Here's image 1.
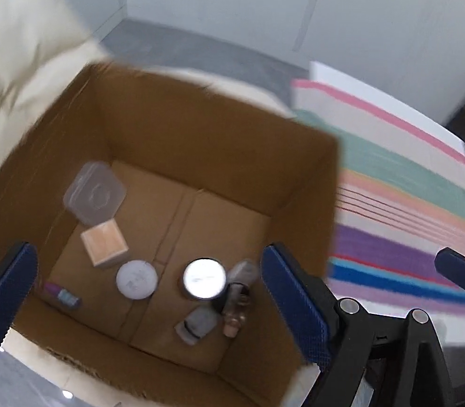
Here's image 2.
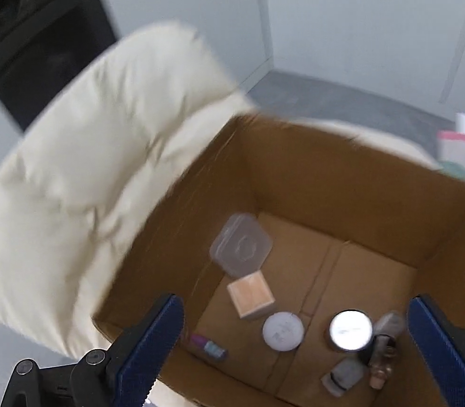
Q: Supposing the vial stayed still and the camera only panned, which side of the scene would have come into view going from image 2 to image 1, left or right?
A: right
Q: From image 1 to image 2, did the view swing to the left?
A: yes
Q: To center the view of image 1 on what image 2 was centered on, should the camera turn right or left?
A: left
